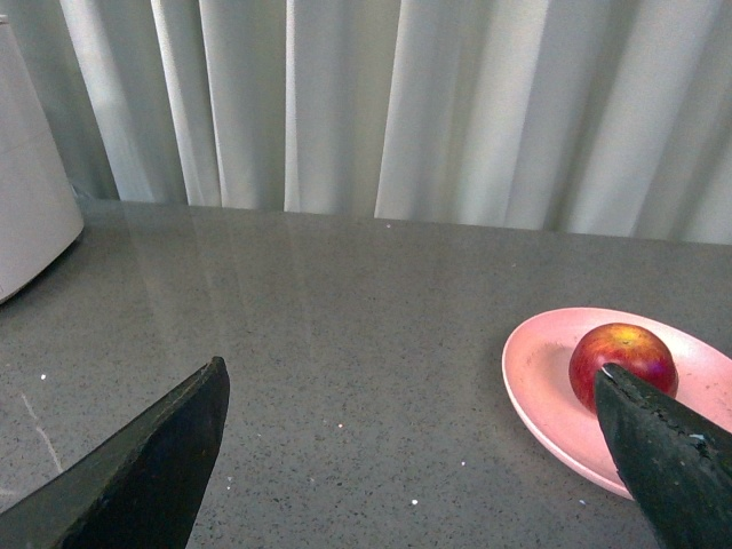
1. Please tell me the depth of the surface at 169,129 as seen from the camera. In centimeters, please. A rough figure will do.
About 74 centimeters.
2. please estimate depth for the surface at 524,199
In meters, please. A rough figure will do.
About 0.69 meters.
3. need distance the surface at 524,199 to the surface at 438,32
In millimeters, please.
About 269 millimeters.
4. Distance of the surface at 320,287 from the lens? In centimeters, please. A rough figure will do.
About 57 centimeters.
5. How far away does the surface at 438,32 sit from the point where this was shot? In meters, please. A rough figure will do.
About 0.58 meters.
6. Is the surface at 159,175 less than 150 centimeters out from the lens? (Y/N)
Y.
